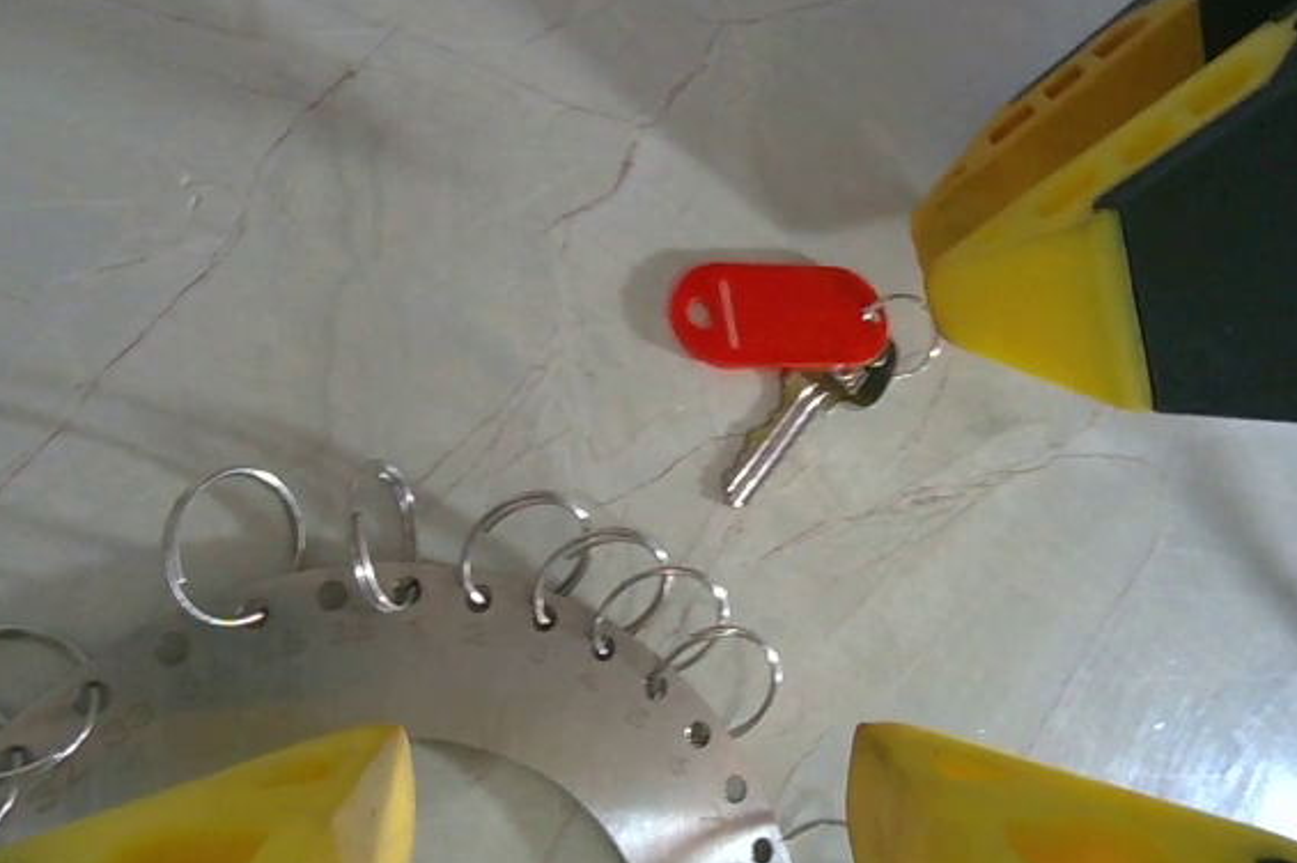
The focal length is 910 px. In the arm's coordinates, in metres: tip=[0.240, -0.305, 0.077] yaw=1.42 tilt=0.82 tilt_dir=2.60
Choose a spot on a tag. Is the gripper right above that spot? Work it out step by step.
Tag: pixel (777, 311)
Spot straight below the gripper: (492, 749)
Gap right in the image ≈ 0.053 m
Gap up in the image ≈ 0.082 m
Image right, in the arm's axes = (cos(yaw), sin(yaw)) = (cos(1.42), sin(1.42)) = (0.150, 0.989)
Image up, in the arm's axes = (-sin(yaw), cos(yaw)) = (-0.989, 0.150)
Move = gap right * image right + gap up * image up = 0.053 * (0.150, 0.989) + 0.082 * (-0.989, 0.150) = (-0.073, 0.065) m
New position = tip + move = (0.240, -0.305) + (-0.073, 0.065) = (0.167, -0.240) m
Distance to move = sqrt((-0.073)^2 + 0.065^2) = 0.098 m
Lined up (within 0.02 m)? 0.098 >= 0.02, so no
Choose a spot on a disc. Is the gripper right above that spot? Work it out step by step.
Disc: pixel (519, 652)
Spot straight below the gripper: (492, 749)
Gap right in the image ≈ 0.004 m
Gap up in the image ≈ 0.016 m
Image right, in the arm's axes = (cos(yaw), sin(yaw)) = (cos(1.42), sin(1.42)) = (0.150, 0.989)
Image up, in the arm's axes = (-sin(yaw), cos(yaw)) = (-0.989, 0.150)
Move = gap right * image right + gap up * image up = 0.004 * (0.150, 0.989) + 0.016 * (-0.989, 0.150) = (-0.015, 0.006) m
New position = tip + move = (0.240, -0.305) + (-0.015, 0.006) = (0.225, -0.299) m
Distance to move = sqrt((-0.015)^2 + 0.006^2) = 0.016 m
Lined up (within 0.02 m)? 0.016 < 0.02, so yes
